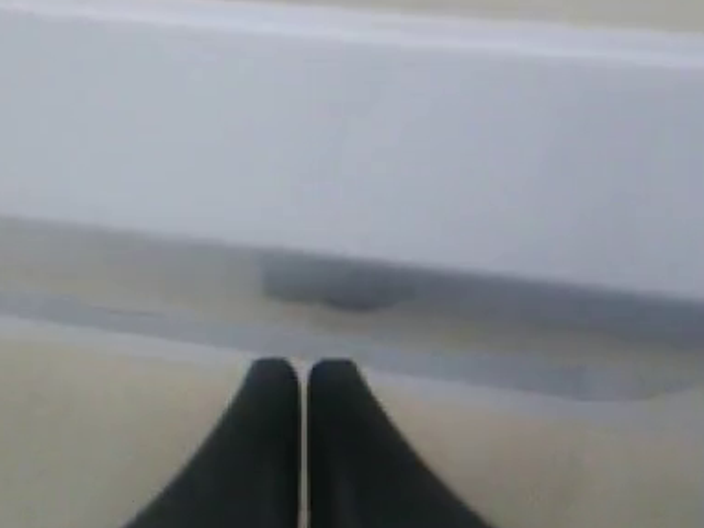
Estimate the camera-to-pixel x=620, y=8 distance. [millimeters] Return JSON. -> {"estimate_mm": 358}
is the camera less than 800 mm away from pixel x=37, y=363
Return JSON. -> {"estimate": true}
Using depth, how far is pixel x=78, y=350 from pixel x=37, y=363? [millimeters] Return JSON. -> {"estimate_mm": 17}
